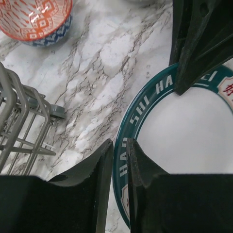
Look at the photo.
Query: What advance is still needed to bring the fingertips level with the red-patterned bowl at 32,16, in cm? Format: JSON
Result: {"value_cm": 26.6}
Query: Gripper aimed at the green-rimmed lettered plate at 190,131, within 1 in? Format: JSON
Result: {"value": false}
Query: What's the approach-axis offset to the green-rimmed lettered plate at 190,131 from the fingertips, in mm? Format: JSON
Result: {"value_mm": 38}
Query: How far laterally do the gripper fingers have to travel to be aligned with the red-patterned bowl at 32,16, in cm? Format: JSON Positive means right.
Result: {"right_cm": -15.8}
